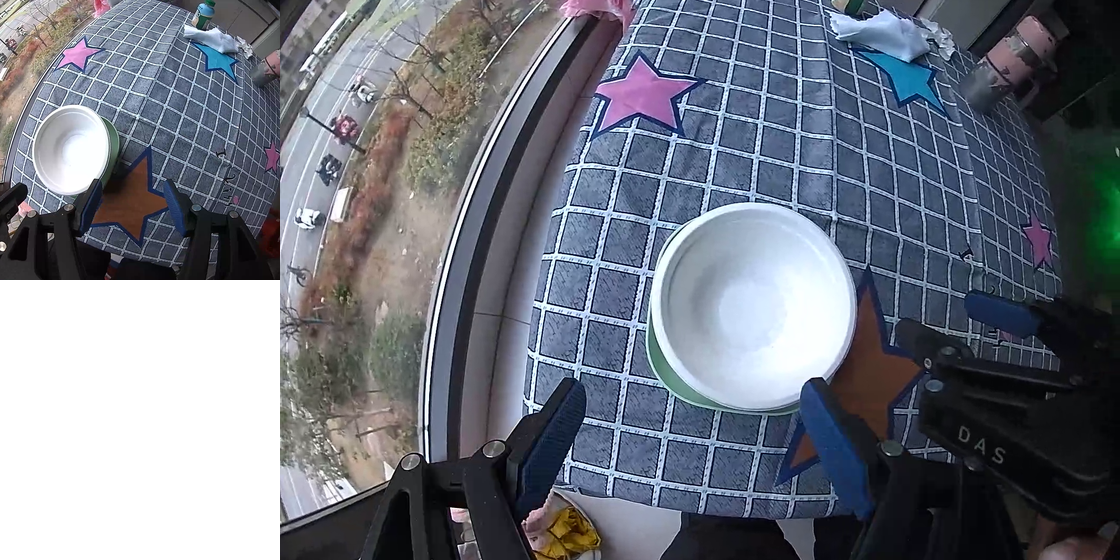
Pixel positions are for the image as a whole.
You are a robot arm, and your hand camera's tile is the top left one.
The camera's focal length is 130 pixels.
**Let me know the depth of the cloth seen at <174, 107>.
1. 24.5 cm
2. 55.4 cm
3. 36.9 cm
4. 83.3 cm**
1

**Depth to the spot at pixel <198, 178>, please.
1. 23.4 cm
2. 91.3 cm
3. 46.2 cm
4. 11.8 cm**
1

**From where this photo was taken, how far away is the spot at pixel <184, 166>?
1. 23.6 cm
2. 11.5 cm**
1

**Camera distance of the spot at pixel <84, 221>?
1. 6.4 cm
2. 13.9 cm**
1

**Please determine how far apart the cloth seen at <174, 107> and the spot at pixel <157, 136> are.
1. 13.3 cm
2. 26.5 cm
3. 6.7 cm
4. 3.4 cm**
3

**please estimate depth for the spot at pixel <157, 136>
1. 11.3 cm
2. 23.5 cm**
2

